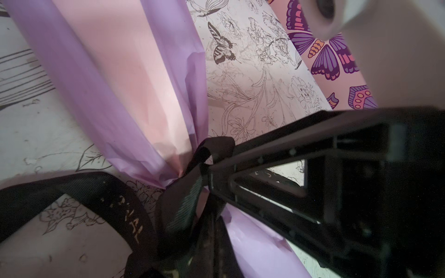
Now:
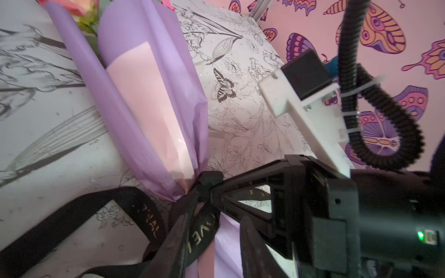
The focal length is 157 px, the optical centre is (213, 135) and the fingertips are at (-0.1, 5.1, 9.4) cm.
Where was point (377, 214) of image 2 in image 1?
out of view
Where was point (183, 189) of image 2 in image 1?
[176, 171]
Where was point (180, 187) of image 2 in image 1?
[170, 168]
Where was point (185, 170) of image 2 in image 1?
[178, 142]
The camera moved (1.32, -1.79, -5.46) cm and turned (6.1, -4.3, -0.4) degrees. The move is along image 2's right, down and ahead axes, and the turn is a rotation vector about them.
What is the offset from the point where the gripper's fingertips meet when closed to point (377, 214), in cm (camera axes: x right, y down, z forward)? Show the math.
Match in image 1: out of view, so can't triangulate
Depth by eye ≈ 9.1 cm
Right of the camera ≈ 9.6 cm
Down from the camera ≈ 4.3 cm
Offset = (right, down, depth) − fingertips = (9.6, 4.3, 9.1) − (-0.1, 5.1, 9.4) = (9.7, -0.8, -0.3) cm
Would the fingertips close on that exact spot? no
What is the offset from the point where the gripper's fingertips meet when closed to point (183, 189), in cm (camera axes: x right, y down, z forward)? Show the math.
Match in image 1: (176, 171)
Lens distortion: small
With the camera's turn undone = (176, 171) rotated by (-6.1, 4.3, 0.4) degrees = (187, 188)
Disparity in x = 187 − 183 = 4 px, too small to triangulate
Depth by eye ≈ 16.0 cm
Right of the camera ≈ -3.1 cm
Down from the camera ≈ 5.2 cm
Offset = (right, down, depth) − fingertips = (-3.1, 5.2, 16.0) − (-0.1, 5.1, 9.4) = (-3.0, 0.1, 6.6) cm
Would the fingertips close on that exact spot? no
